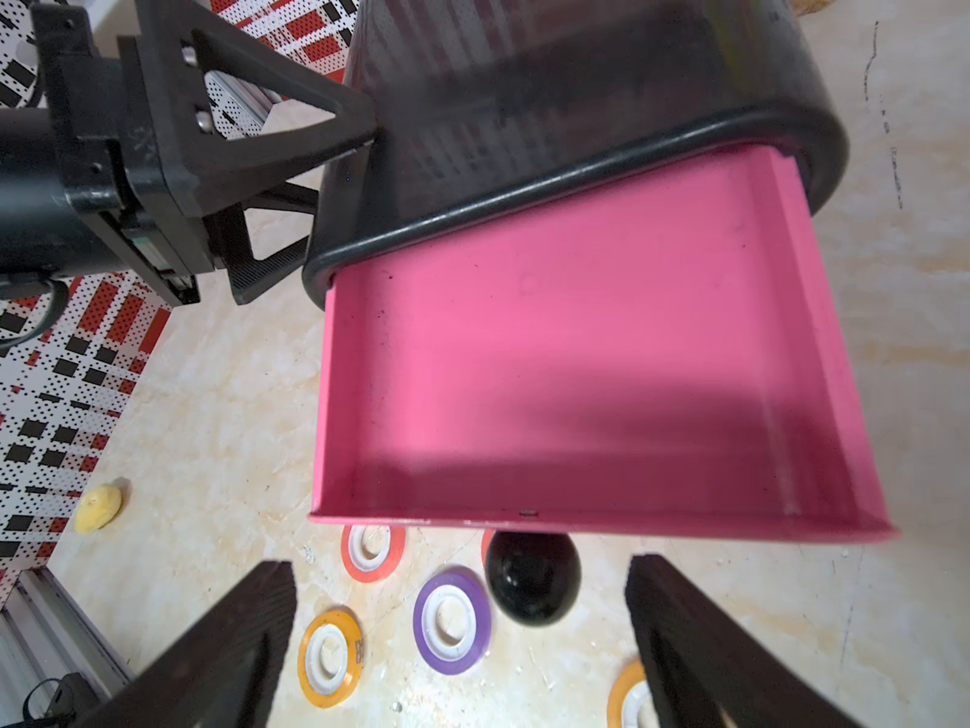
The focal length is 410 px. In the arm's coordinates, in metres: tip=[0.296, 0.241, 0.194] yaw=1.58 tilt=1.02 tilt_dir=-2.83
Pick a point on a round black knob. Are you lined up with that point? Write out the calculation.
Round black knob: at (533, 562)
Where the gripper would land if lowered vertically: (514, 591)
Error right in the picture ≈ 0.007 m
Error up in the picture ≈ 0.007 m
Picture right, in the arm's axes = (cos(yaw), sin(yaw)) = (cos(1.58), sin(1.58)) = (-0.009, 1.000)
Picture up, in the arm's axes = (-sin(yaw), cos(yaw)) = (-1.000, -0.009)
Move = error right · picture right + error up · picture up = 0.007 · (-0.009, 1.000) + 0.007 · (-1.000, -0.009) = (-0.007, 0.007) m
Goal = tip + move = (0.296, 0.241) + (-0.007, 0.007) = (0.289, 0.248) m
Distance to move = √((-0.007)² + 0.007²) = 0.010 m
Lined up (within 0.02 m)? 0.010 < 0.02, so yes
